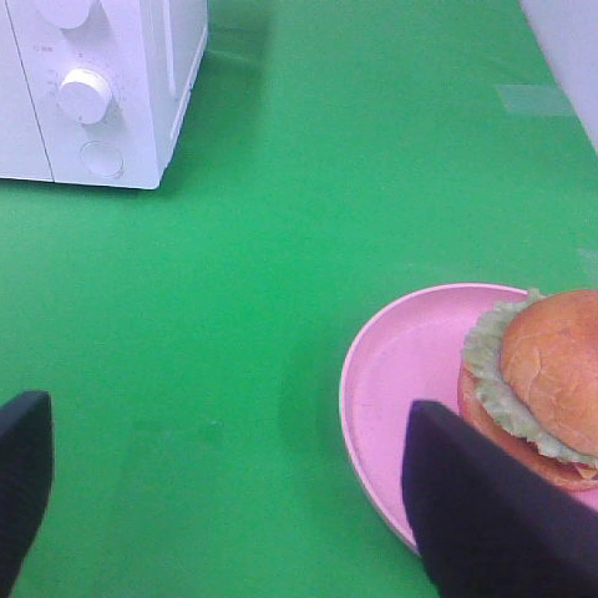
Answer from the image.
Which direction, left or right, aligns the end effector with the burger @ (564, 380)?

That's right.

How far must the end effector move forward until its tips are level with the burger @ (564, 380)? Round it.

18cm along the approach axis.

